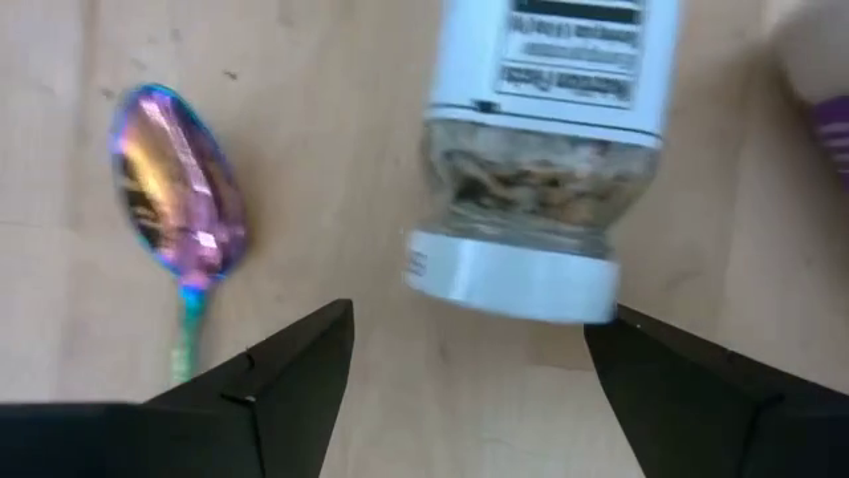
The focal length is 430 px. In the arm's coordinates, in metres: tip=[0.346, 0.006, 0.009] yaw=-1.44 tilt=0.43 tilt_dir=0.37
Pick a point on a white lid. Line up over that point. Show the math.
White lid: at (520, 283)
Spot straight below the gripper: (468, 311)
Gap right in the picture ≈ 0.010 m
Gap up in the picture ≈ 0.009 m
Picture right, in the arm's axes = (cos(yaw), sin(yaw)) = (cos(-1.44), sin(-1.44)) = (0.130, -0.991)
Picture up, in the arm's axes = (-sin(yaw), cos(yaw)) = (0.991, 0.130)
Move = gap right × picture right + gap up × picture up = 0.010 × (0.130, -0.991) + 0.009 × (0.991, 0.130) = (0.010, -0.009) m
Target = tip + move = (0.346, 0.006) + (0.010, -0.009) = (0.356, -0.003) m
Distance to move = √(0.010² + (-0.009)²) = 0.013 m
Lined up before the move (within 0.02 m)? 0.013 < 0.02, so yes
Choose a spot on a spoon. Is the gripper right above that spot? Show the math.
Spoon: at (178, 191)
Spot straight below the gripper: (468, 311)
Gap right in the picture ≈ -0.073 m
Gap up in the picture ≈ 0.030 m
Picture right, in the arm's axes = (cos(yaw), sin(yaw)) = (cos(-1.44), sin(-1.44)) = (0.130, -0.991)
Picture up, in the arm's axes = (-sin(yaw), cos(yaw)) = (0.991, 0.130)
Move = gap right × picture right + gap up × picture up = -0.073 × (0.130, -0.991) + 0.030 × (0.991, 0.130) = (0.020, 0.076) m
Target = tip + move = (0.346, 0.006) + (0.020, 0.076) = (0.366, 0.082) m
Distance to move = √(0.020² + 0.076²) = 0.079 m
Lined up (within 0.02 m)? 0.079 ≥ 0.02, so no
